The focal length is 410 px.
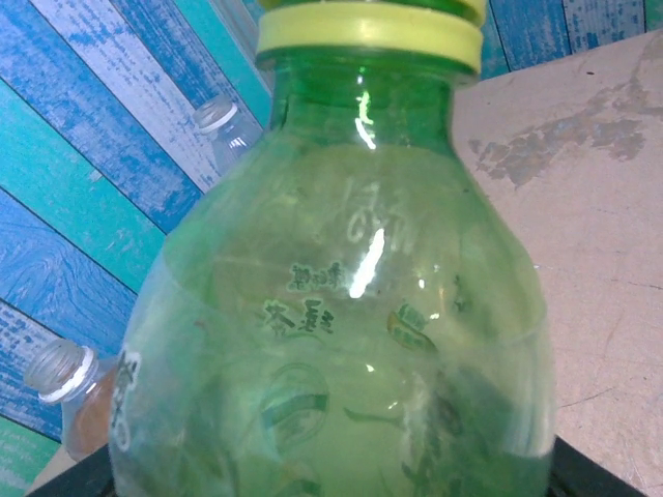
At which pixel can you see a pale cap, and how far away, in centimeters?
(215, 112), 35.0 centimeters

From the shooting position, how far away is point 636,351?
23.9 cm

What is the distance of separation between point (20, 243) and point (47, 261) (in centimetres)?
3.4

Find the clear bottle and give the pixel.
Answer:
[228,129]

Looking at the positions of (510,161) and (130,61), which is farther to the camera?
(130,61)

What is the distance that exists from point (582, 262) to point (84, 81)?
23.91 inches

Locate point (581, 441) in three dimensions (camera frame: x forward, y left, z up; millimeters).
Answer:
(222, -138, -107)

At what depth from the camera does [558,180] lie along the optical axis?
365 mm

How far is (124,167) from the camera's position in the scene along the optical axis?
0.561m

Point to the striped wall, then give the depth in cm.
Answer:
(83, 207), 51.7 cm

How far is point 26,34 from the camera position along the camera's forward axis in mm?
481

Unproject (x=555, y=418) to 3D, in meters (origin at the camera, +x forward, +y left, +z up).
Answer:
(0.235, -0.131, -0.100)

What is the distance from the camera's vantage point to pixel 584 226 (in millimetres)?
318

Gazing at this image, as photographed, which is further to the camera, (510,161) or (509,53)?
(509,53)

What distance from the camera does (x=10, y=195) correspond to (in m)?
0.459

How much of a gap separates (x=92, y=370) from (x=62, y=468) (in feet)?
1.076

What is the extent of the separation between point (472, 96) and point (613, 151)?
235mm

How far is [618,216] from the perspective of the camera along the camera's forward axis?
308 mm

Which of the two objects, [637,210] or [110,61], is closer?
[637,210]

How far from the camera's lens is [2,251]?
450mm
